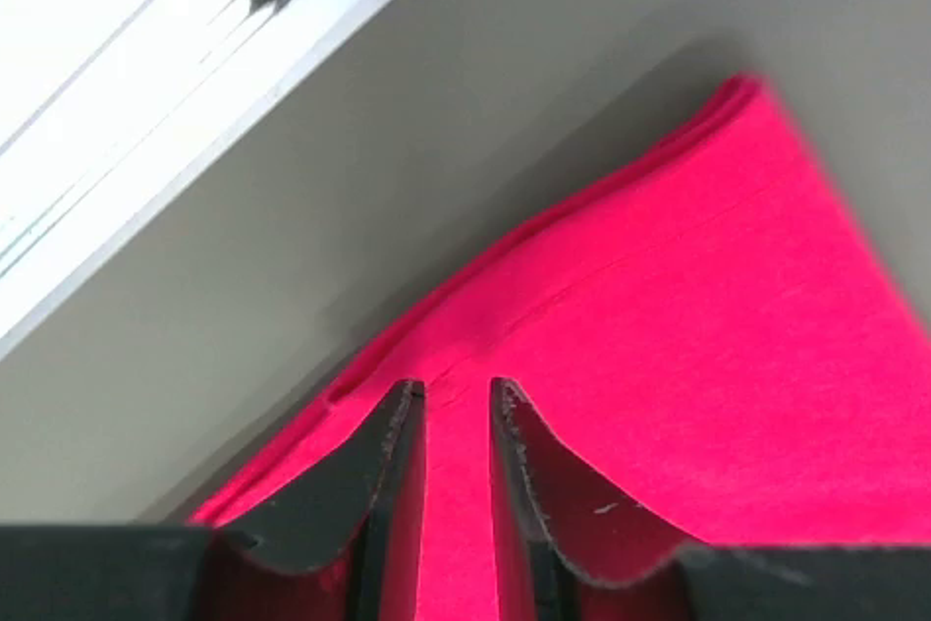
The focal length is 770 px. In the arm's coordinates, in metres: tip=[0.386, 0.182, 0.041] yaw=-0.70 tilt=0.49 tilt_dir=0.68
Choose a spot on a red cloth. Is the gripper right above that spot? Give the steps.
Red cloth: at (700, 319)
Where the gripper would land: (446, 347)
Error right in the picture ~ 0.057 m
Error up in the picture ~ 0.006 m
Picture right, in the arm's axes = (cos(yaw), sin(yaw)) = (cos(-0.70), sin(-0.70)) = (0.765, -0.644)
Picture up, in the arm's axes = (-sin(yaw), cos(yaw)) = (0.644, 0.765)
Move = error right * picture right + error up * picture up = 0.057 * (0.765, -0.644) + 0.006 * (0.644, 0.765) = (0.047, -0.032) m
Goal = tip + move = (0.386, 0.182) + (0.047, -0.032) = (0.433, 0.150) m
Distance to move = sqrt(0.047**2 + (-0.032)**2) = 0.057 m
Lined up (within 0.02 m)? 0.057 >= 0.02, so no
